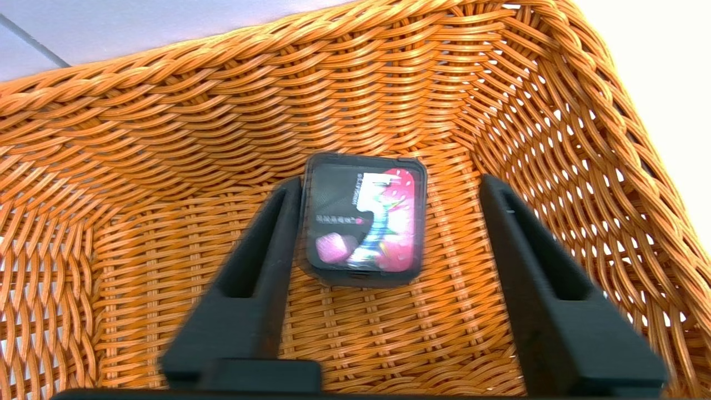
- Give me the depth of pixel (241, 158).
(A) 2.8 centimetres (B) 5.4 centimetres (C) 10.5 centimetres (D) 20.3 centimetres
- D
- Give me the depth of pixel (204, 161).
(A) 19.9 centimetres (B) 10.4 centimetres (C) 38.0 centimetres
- A
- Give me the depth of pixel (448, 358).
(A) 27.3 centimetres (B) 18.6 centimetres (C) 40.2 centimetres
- B
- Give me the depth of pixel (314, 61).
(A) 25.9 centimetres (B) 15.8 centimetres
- B
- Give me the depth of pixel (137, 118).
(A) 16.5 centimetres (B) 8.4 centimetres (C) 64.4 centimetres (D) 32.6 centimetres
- A
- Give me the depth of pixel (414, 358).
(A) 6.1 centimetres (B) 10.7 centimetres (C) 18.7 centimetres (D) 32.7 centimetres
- C
